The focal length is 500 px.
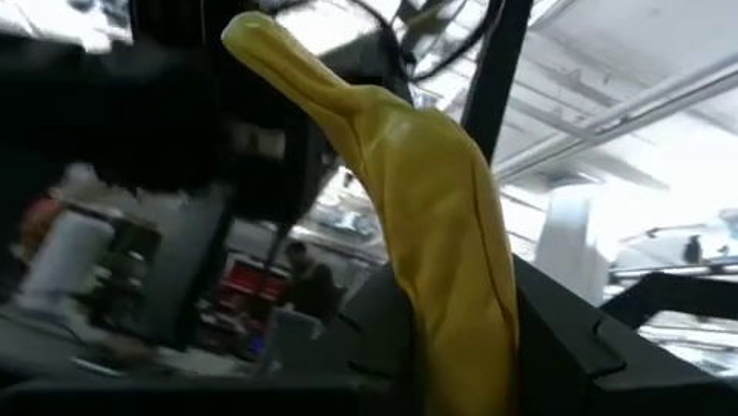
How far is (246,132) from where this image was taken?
220 mm

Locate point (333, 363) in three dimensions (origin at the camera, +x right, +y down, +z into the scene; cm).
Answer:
(-0.4, 1.9, 6.3)

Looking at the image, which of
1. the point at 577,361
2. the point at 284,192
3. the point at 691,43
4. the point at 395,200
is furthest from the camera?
the point at 691,43

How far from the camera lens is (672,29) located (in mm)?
2372

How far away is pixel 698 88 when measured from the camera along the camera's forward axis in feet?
7.892

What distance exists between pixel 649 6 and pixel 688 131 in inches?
40.90

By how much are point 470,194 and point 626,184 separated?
4.279m

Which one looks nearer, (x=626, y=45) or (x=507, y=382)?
(x=507, y=382)

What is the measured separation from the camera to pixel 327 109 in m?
0.102

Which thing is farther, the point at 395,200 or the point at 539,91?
the point at 539,91

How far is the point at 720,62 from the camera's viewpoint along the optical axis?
7.242 ft

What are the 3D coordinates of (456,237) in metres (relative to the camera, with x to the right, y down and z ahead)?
(0.014, 0.005, 0.080)

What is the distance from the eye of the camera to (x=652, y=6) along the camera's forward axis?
2.305m

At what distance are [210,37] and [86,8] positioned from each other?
387.0 cm

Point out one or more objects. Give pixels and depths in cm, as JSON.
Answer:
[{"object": "banana", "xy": [422, 197], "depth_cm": 8.3}]

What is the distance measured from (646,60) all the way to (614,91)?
35.3cm

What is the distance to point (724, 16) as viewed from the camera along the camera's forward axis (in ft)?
7.100

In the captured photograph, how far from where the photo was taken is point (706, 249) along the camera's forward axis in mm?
3565
